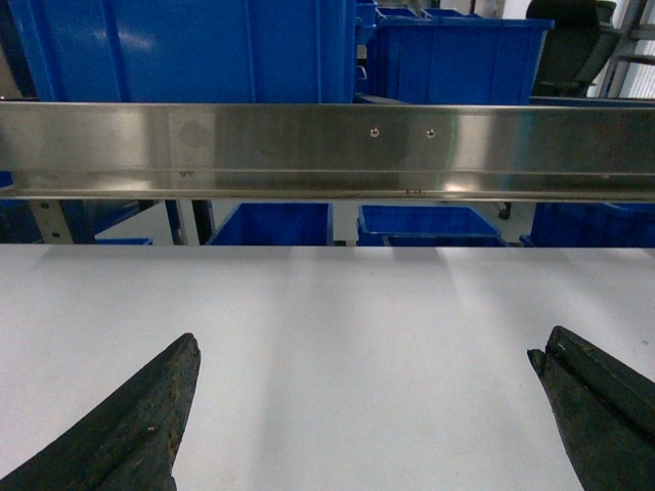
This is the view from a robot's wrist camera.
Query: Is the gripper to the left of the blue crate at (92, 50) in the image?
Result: No
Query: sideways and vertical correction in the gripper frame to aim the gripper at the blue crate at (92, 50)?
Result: 9.4 in left, 1.5 in up
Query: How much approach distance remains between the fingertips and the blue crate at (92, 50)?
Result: 14.3 in
